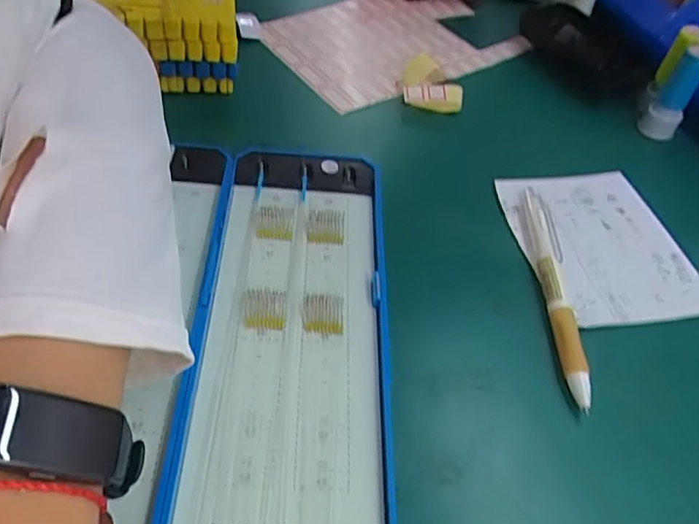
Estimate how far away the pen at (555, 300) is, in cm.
30.2
